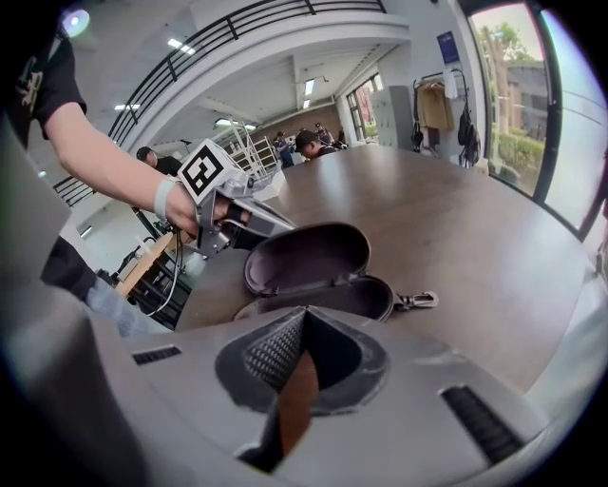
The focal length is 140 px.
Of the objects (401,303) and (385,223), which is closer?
(401,303)

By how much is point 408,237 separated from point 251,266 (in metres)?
0.234

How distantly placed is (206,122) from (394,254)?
5.340m

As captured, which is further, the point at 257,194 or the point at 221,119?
the point at 221,119

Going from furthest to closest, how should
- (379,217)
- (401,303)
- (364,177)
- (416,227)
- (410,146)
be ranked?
(410,146) → (364,177) → (379,217) → (416,227) → (401,303)

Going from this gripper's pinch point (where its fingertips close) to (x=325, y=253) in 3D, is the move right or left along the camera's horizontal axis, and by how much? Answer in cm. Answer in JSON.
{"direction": "right", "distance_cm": 3.5}

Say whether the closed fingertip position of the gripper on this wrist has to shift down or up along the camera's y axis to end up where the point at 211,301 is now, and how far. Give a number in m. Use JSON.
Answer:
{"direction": "down", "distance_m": 0.057}

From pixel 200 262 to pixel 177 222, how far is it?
2.434 metres

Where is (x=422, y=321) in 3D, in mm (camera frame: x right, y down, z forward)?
(116, 81, 108)

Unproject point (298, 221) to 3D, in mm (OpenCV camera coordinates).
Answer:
(-15, -41, 325)

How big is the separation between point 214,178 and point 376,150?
0.810m

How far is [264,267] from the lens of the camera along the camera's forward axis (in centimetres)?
19.5

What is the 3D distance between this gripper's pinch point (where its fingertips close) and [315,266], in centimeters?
9.0

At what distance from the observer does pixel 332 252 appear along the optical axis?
19.7cm

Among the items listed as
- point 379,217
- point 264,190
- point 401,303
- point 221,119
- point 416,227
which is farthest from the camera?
point 221,119

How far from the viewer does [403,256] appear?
0.564 ft

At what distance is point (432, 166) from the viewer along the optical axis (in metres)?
0.339

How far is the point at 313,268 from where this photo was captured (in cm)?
19.2

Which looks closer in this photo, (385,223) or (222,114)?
(385,223)

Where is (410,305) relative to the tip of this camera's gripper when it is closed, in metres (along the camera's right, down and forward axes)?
(0.114, 0.015, 0.013)

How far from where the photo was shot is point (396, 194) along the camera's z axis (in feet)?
0.939

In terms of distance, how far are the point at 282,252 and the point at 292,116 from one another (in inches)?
249.91

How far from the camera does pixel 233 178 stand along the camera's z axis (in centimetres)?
18.5

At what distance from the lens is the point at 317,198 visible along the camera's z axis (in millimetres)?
392

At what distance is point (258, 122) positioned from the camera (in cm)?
454.6

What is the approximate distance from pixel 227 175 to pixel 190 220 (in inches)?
3.58

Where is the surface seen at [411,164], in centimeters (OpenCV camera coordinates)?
(36.4, -25.7, 39.4)
